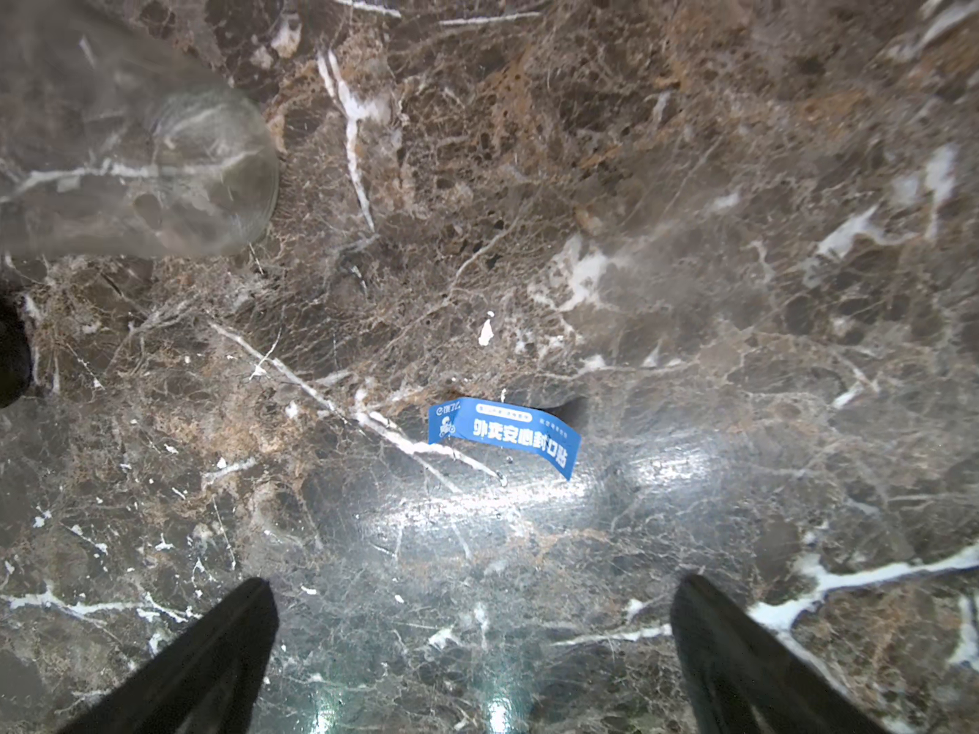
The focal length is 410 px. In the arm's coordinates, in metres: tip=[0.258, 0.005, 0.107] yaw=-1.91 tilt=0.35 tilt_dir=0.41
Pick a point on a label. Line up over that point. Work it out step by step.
Label: pixel (503, 435)
Going straight down, the gripper lands at: (528, 437)
Offset right in the image ≈ -0.012 m
Offset up in the image ≈ 0.000 m
Image right, in the arm's axes = (cos(yaw), sin(yaw)) = (cos(-1.91), sin(-1.91)) = (-0.333, -0.943)
Image up, in the arm's axes = (-sin(yaw), cos(yaw)) = (0.943, -0.333)
Move = offset right × image right + offset up × image up = -0.012 × (-0.333, -0.943) + 0.000 × (0.943, -0.333) = (0.004, 0.011) m
New position = tip + move = (0.258, 0.005) + (0.004, 0.011) = (0.262, 0.016) m
Length of the move = √(0.004² + 0.011²) = 0.012 m
Lined up already (within 0.02 m)? 0.012 < 0.02, so yes
